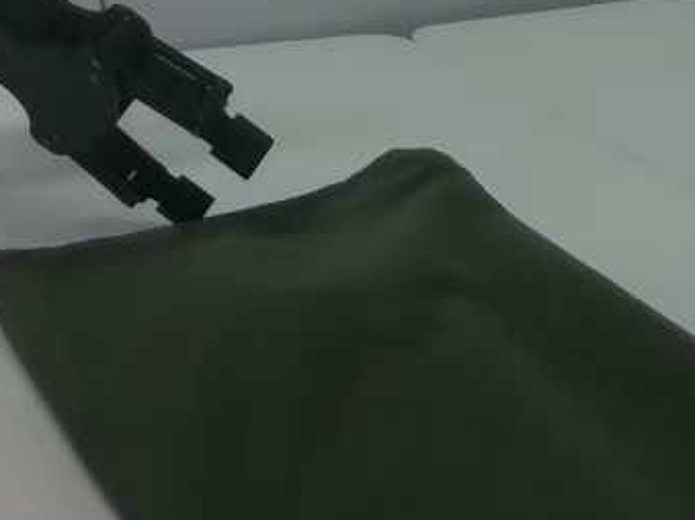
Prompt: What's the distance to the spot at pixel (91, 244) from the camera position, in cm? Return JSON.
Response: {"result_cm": 54.4}

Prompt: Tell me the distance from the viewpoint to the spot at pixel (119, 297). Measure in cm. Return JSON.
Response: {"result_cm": 49.8}

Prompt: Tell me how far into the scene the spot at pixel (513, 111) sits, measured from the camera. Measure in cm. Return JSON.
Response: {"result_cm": 72.9}

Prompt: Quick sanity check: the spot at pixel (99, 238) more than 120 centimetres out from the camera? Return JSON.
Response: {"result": false}

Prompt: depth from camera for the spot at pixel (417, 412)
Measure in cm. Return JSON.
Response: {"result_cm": 42.4}

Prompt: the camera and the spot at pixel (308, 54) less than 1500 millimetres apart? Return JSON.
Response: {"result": true}

